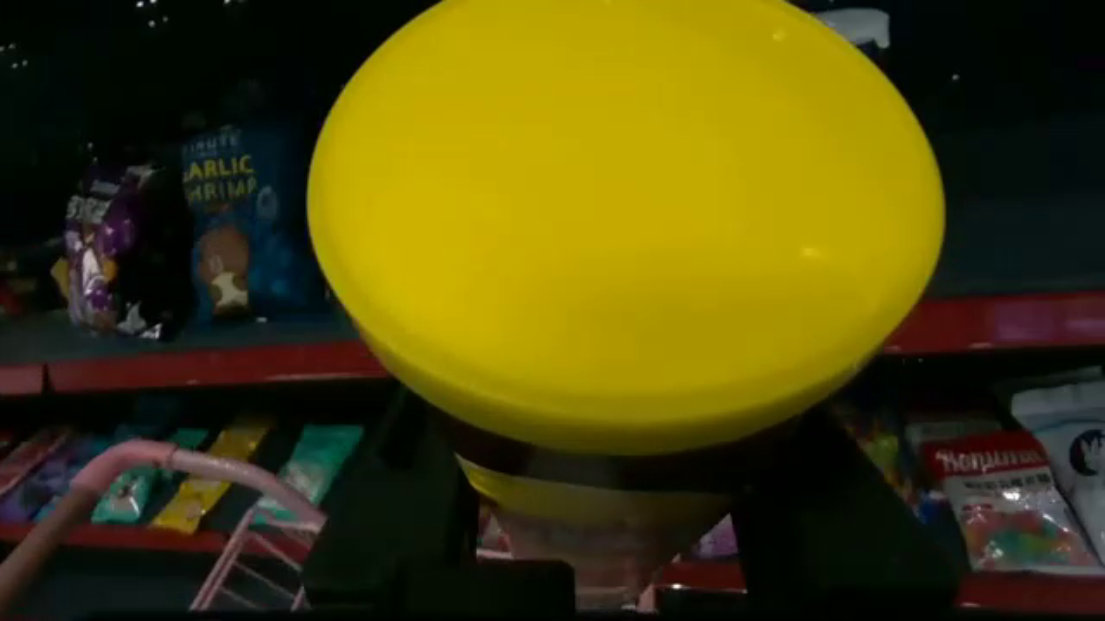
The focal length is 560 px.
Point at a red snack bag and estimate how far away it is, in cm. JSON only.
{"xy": [991, 471], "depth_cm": 67.2}
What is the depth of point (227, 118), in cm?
66.6
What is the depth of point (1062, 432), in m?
0.684
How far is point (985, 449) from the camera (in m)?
0.691
